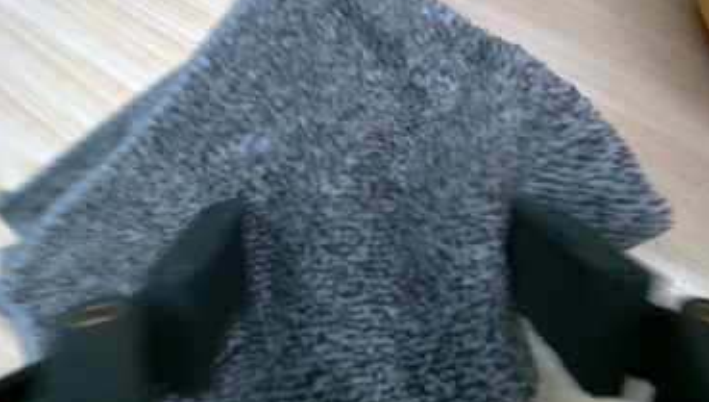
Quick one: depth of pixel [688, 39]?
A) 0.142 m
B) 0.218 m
A)
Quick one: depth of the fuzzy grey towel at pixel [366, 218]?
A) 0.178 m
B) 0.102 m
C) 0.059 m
B)
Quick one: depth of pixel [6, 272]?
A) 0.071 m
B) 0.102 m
B)
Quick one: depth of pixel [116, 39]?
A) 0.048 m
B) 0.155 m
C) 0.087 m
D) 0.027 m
B)
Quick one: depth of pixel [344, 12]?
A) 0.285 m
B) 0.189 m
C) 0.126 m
C)
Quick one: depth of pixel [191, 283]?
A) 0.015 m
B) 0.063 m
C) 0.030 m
B)
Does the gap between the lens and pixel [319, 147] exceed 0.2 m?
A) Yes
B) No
B)
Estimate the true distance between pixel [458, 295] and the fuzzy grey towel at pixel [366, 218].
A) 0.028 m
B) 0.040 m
A)
